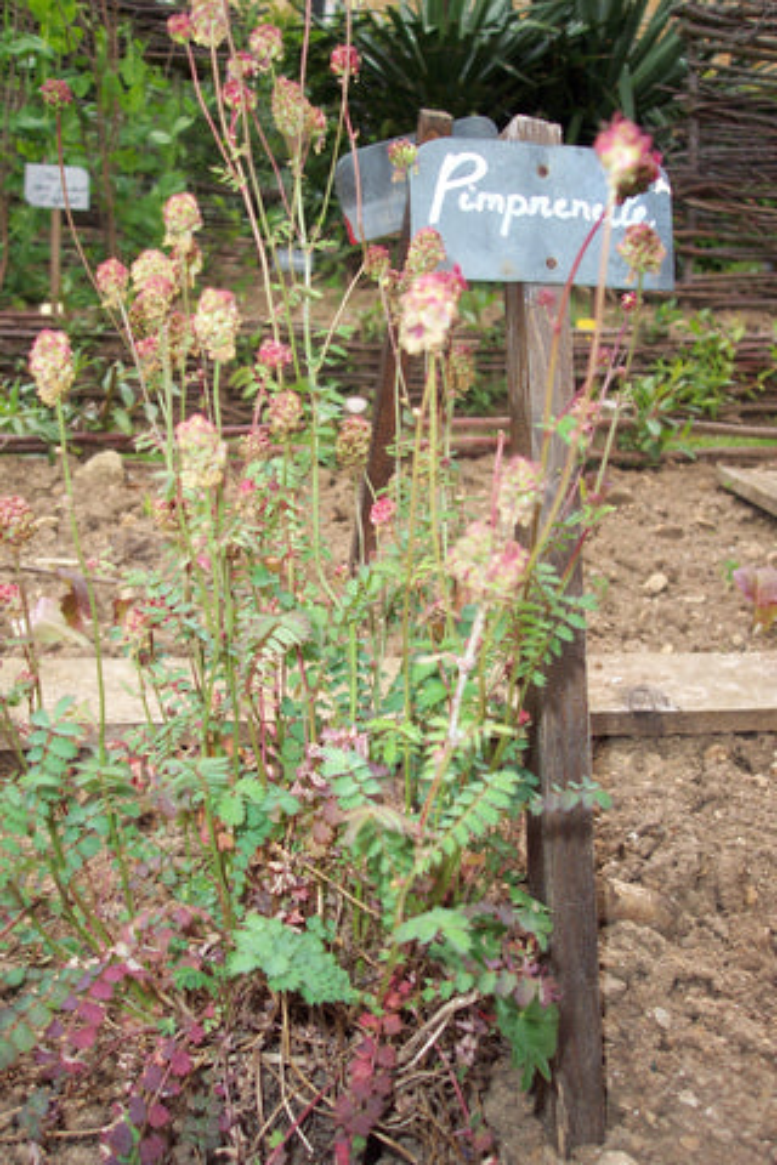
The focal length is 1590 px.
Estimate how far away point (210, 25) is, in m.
0.878
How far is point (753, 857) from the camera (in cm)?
115.4
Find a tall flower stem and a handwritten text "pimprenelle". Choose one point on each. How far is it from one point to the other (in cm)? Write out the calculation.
Tall flower stem: pixel (98, 656), depth ≈ 83.0 cm
Handwritten text "pimprenelle": pixel (515, 202), depth ≈ 99.6 cm
Offset across the image ≈ 36.0 cm
Depth offset = 99.6 − 83.0 = 16.6 cm
Total distance = √(offset across the image² + depth offset²) = √(36.0² + 16.6²) = 39.6 cm
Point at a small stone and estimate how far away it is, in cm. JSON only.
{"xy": [634, 906], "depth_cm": 109.9}
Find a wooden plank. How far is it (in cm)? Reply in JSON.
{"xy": [562, 736], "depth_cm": 94.4}
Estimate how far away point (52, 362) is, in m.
0.802
